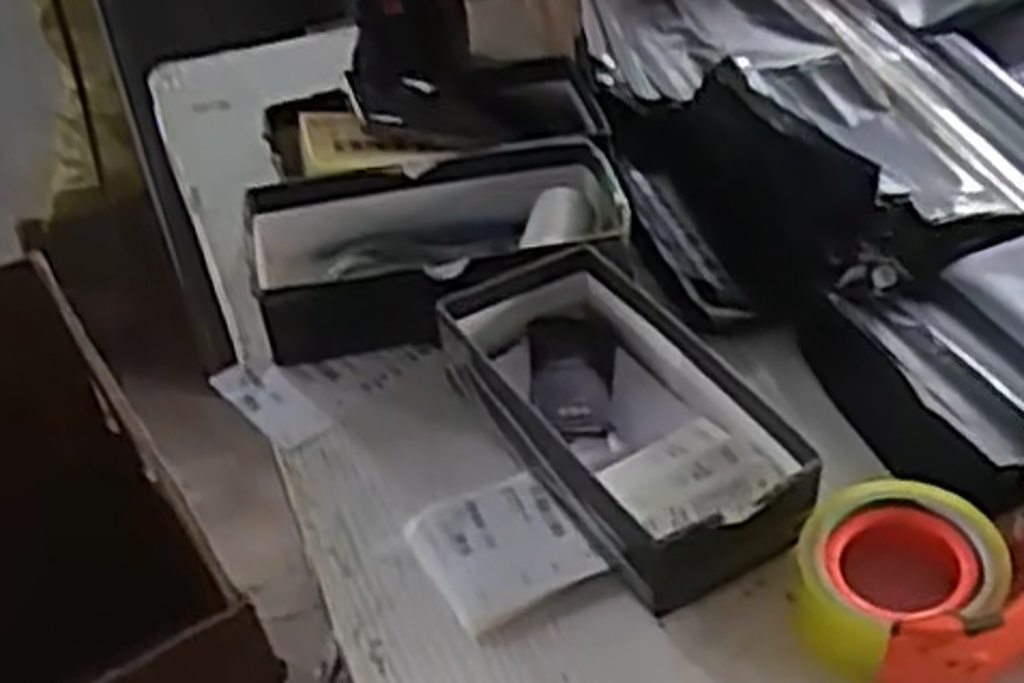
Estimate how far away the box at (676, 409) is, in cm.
72.9
